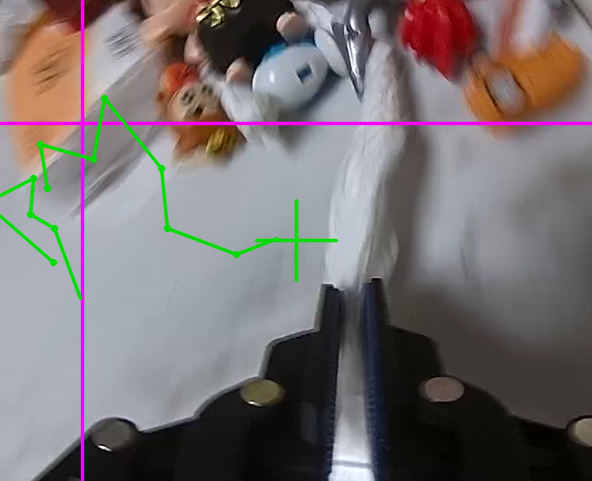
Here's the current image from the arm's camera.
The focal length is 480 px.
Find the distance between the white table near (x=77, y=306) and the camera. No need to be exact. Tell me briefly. Somewhere near 23 cm.
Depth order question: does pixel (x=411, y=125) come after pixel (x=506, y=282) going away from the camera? yes
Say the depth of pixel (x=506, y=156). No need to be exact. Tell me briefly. 16 cm from the camera.
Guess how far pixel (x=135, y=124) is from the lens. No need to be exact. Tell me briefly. Around 21 cm.
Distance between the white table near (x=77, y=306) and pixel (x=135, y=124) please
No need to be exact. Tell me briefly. 10 cm or so.
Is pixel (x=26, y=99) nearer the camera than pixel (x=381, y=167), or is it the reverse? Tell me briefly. I'd say pixel (x=381, y=167).
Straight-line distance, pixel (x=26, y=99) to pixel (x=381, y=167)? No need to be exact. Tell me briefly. I'd say 22 cm.
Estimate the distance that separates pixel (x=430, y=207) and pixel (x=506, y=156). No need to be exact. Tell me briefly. Best guess: 3 cm.
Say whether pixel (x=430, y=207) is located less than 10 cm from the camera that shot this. no
